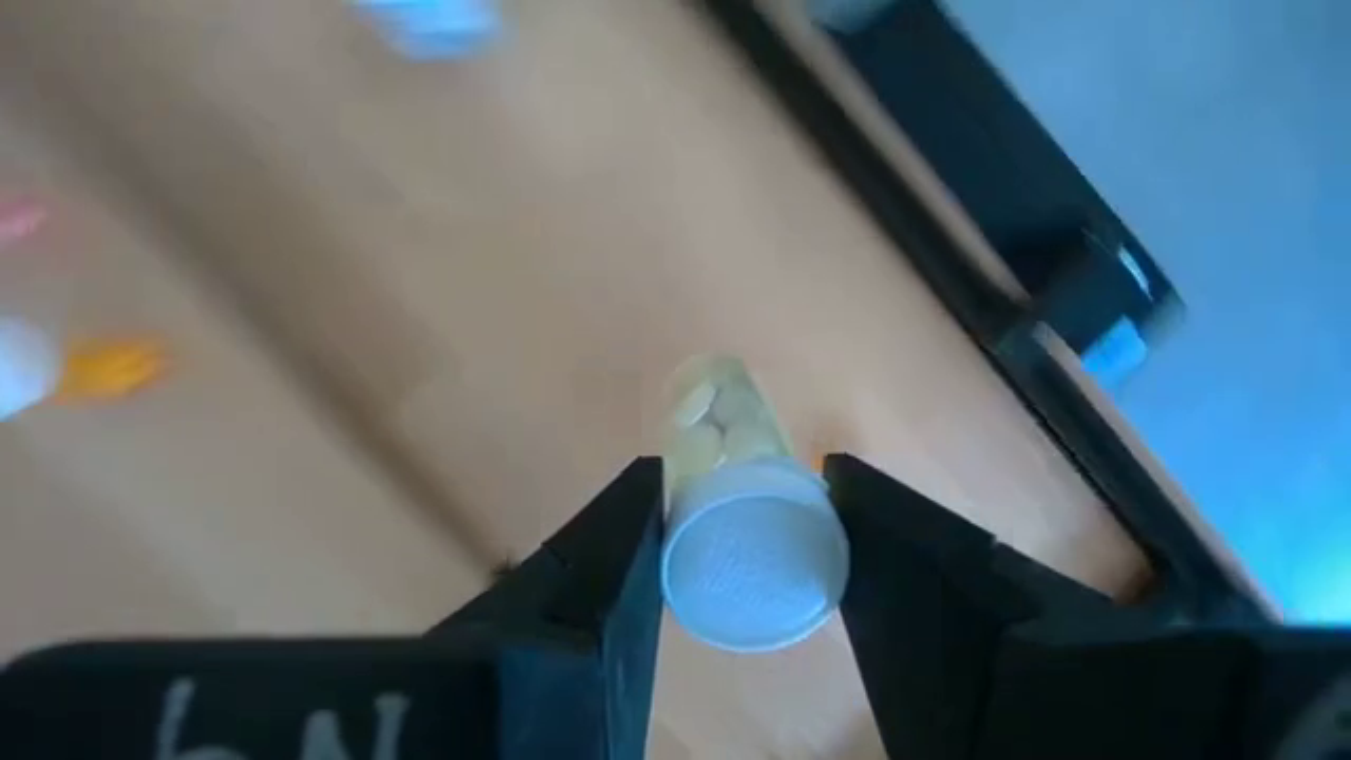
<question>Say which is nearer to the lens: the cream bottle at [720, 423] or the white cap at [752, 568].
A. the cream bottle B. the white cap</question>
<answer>B</answer>
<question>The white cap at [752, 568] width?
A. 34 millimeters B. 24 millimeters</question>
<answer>B</answer>
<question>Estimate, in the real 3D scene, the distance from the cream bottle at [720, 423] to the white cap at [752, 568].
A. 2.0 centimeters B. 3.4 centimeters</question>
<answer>B</answer>
